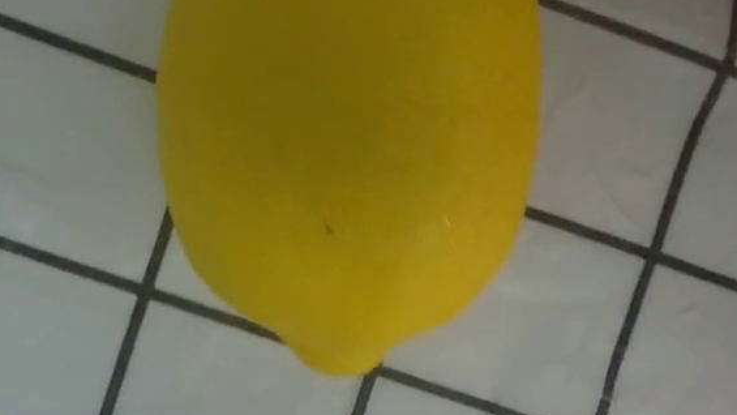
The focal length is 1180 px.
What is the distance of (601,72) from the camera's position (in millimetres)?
249

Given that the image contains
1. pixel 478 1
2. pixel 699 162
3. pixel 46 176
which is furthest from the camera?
pixel 699 162

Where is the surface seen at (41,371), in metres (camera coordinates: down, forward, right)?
(0.031, 0.217, -0.062)

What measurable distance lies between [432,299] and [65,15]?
93 millimetres

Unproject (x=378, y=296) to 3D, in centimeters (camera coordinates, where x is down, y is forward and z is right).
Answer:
(1.4, 18.0, 0.2)

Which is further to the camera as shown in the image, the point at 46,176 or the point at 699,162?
the point at 699,162

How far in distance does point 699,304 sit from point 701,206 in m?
0.020

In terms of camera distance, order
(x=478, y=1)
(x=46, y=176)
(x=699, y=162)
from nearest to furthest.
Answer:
(x=478, y=1)
(x=46, y=176)
(x=699, y=162)

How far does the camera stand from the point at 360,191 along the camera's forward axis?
173 millimetres

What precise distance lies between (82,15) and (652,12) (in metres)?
0.114

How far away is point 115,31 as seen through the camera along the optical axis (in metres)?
0.224

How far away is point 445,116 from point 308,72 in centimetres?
2.1

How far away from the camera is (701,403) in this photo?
0.251 m

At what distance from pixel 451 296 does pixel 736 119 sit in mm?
98

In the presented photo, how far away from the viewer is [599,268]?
0.247 m

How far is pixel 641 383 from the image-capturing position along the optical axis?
0.248 metres

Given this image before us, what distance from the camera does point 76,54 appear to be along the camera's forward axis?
0.726 feet

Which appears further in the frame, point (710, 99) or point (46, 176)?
point (710, 99)

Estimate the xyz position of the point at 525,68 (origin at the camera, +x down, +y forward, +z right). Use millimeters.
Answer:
(-21, 183, 23)

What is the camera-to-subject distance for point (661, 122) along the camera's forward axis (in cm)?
25.2

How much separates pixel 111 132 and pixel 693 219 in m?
0.119

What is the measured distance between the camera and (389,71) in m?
0.171
